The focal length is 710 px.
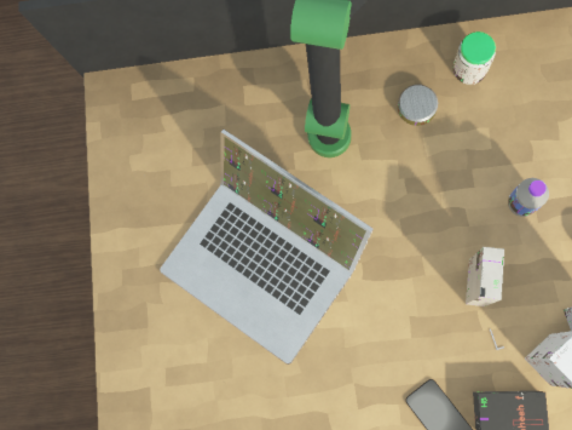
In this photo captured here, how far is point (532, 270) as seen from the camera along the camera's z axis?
1457 millimetres

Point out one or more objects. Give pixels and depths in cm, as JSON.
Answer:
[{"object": "phone", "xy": [442, 419], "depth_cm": 140.9}, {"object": "laptop", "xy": [267, 251], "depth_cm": 150.6}, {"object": "jar", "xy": [474, 57], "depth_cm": 143.8}, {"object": "box", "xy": [566, 360], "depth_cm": 123.7}]

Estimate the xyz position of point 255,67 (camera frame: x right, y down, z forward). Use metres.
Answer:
(-0.068, -0.334, 1.605)

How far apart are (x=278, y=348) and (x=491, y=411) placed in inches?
16.97

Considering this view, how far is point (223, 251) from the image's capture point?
1.515m

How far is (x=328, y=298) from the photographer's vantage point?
4.837 ft

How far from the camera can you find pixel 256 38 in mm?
1557

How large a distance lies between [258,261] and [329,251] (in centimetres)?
15.5

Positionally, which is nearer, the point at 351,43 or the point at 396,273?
the point at 396,273

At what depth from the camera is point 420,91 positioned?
1.520 meters

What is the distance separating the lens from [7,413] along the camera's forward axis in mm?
2166

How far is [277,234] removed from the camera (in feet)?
4.959

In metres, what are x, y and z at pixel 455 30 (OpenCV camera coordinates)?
(0.378, -0.410, 1.576)

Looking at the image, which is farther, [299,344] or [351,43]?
[351,43]

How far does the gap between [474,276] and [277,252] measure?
1.331 ft

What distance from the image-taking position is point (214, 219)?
1531mm

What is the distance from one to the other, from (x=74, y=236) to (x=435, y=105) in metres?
1.276
